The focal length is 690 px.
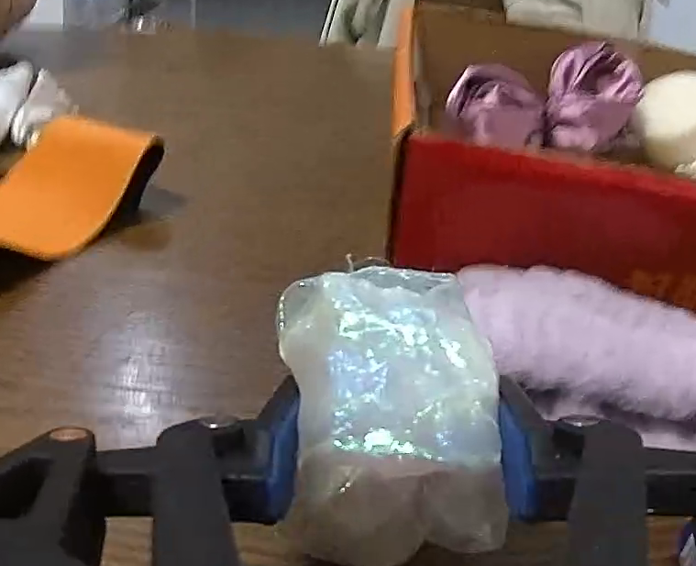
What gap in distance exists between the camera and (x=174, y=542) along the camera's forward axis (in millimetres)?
73

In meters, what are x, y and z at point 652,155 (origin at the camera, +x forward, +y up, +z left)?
(0.391, 0.078, -0.189)

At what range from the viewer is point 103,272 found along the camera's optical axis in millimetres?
256

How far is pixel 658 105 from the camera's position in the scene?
1.256 ft

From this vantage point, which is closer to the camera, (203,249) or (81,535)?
(81,535)

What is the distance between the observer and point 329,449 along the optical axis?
0.126 meters

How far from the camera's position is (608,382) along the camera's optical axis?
0.579 feet

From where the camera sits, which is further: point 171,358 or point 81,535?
point 171,358

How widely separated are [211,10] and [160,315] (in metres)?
3.800

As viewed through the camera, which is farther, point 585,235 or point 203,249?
point 203,249

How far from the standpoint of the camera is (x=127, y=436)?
0.191 m

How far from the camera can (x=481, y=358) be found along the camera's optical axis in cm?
13.7

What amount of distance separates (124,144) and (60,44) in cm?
29.4

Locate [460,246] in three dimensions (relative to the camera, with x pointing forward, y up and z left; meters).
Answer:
(0.227, 0.012, -0.038)

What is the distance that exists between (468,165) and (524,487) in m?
0.127

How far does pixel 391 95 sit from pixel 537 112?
122mm

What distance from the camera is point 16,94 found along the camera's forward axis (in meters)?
0.340
